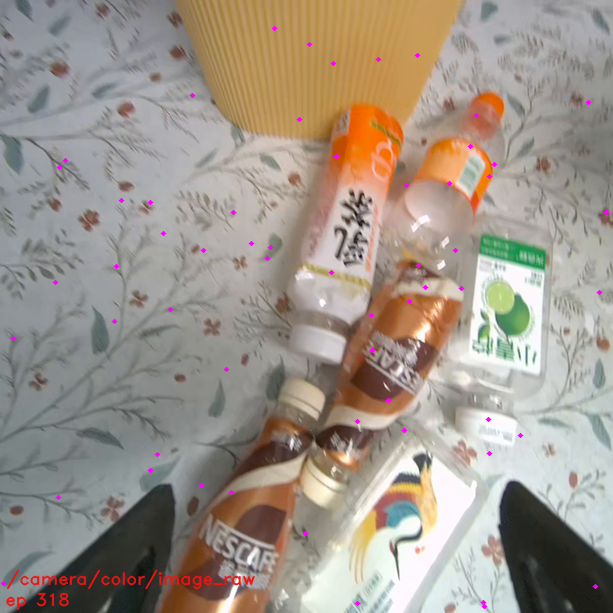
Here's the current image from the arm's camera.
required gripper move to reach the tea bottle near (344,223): Right 0.9cm; up 2.7cm; forward 18.2cm
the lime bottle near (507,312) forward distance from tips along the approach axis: 16.1cm
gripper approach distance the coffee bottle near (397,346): 12.5cm
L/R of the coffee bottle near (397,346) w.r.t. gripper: Right
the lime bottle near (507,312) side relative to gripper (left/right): Right
